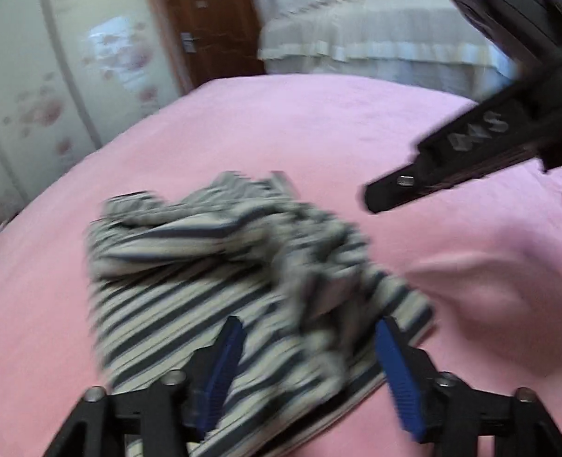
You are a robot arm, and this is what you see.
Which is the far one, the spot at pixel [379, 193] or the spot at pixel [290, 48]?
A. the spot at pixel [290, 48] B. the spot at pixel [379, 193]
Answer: A
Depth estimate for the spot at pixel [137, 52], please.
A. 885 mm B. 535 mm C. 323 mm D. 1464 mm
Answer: D
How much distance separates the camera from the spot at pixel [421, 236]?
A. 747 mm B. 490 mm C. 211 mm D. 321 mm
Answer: C
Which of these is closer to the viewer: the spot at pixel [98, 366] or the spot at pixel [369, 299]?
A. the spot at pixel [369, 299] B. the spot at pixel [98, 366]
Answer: A
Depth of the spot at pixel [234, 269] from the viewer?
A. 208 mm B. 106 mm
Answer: A
